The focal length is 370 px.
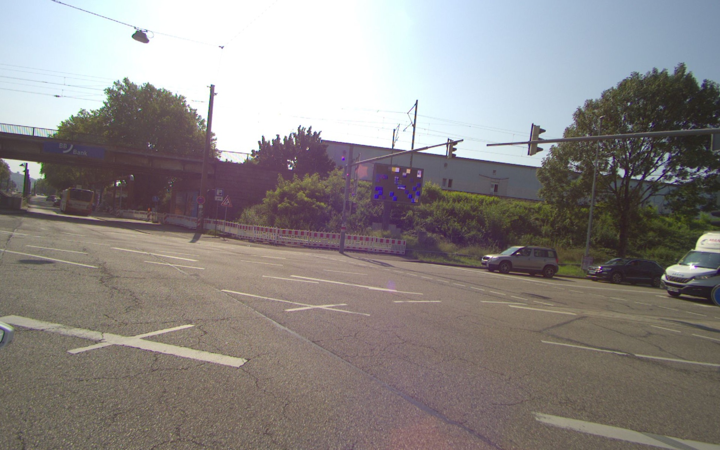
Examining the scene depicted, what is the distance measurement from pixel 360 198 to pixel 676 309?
23.2m

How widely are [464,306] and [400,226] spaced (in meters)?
21.1

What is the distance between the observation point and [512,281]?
16126mm

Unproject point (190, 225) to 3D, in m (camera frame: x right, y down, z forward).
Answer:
(-15.21, -0.84, 32.96)

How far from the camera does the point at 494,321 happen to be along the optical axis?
7554mm

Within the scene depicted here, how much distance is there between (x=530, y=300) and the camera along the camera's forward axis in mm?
11110

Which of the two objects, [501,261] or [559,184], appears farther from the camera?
[559,184]

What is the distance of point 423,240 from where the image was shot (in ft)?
89.1

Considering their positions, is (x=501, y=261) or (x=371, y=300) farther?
(x=501, y=261)

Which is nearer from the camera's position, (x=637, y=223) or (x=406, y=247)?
(x=406, y=247)

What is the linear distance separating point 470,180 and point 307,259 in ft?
176

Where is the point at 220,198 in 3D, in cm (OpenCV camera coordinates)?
(-1114, -282, 2926)

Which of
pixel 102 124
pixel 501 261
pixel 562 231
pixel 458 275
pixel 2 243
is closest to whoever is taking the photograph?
pixel 2 243

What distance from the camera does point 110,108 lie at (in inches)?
2584

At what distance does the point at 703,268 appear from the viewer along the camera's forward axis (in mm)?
15312

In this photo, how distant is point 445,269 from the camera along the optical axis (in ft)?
62.6

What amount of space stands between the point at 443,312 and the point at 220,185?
31.2 metres

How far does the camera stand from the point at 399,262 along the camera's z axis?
2106cm

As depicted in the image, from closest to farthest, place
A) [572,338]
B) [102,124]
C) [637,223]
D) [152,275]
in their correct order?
[572,338] < [152,275] < [637,223] < [102,124]

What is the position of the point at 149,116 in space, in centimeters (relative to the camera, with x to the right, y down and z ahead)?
(-3632, -1945, 6331)

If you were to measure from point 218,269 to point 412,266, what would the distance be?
10.9m

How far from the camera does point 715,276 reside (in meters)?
14.9

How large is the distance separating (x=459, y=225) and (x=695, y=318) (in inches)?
759
